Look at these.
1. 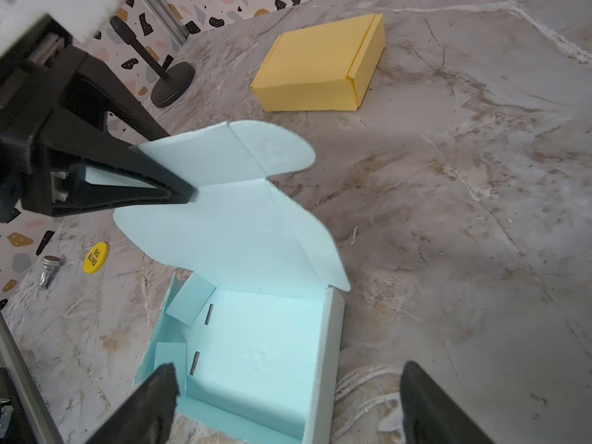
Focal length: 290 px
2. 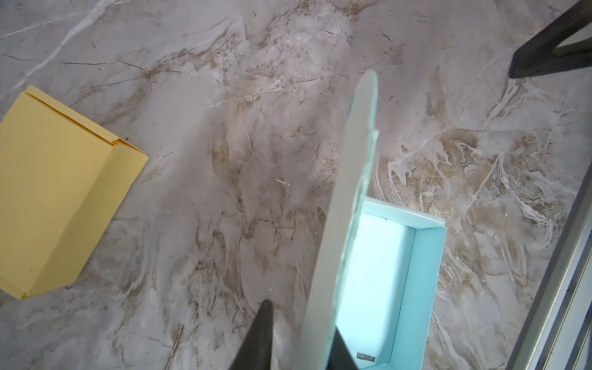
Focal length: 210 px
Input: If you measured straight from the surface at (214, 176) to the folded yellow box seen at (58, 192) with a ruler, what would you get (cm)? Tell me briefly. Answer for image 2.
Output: approx 13.3 centimetres
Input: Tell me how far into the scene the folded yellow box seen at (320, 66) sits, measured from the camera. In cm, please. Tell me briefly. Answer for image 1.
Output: It's about 34.5 centimetres away.
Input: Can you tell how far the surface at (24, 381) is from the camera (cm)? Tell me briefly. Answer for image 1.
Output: The camera is 41.3 centimetres from the surface at (24, 381).
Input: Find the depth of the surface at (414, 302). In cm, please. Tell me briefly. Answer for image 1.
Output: Roughly 23.1 centimetres.
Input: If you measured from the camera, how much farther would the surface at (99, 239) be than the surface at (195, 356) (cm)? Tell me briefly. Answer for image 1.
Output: Around 18.8 centimetres deeper.
